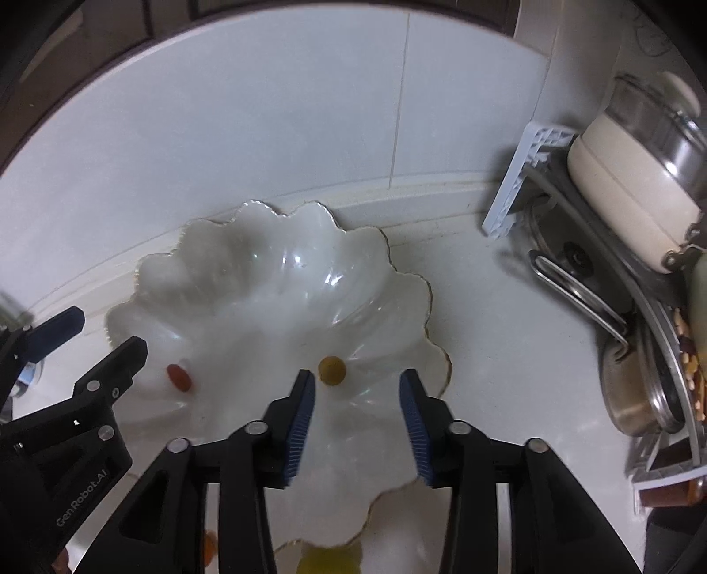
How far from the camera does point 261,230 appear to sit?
9.50 inches

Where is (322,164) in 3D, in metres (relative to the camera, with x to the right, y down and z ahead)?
(-0.034, -0.135, 0.239)

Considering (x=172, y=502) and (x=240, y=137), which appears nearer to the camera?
(x=172, y=502)

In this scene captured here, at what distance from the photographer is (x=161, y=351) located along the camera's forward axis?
209 millimetres

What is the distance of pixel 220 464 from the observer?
0.198 feet

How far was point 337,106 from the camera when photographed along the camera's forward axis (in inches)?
7.44

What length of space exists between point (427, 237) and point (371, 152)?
0.124 m

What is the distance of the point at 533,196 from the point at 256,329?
35.2cm

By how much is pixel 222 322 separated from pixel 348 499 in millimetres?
194

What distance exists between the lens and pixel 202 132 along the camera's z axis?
0.543ft

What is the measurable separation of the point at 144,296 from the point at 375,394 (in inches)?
9.06

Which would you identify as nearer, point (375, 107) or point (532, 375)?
point (375, 107)

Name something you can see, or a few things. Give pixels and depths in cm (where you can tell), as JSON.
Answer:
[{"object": "glass lid", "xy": [645, 112]}, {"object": "yellow-green round fruit", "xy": [332, 370], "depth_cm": 20.9}, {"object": "red oval fruit", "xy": [178, 377], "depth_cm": 20.0}, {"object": "scalloped clear glass bowl", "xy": [283, 247]}]

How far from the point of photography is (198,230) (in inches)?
8.85

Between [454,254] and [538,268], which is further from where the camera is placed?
[454,254]

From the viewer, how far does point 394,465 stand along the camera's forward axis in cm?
14.7

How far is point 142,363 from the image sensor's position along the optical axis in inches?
4.34

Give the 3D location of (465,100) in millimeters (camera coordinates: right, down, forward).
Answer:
(110, -207, 205)
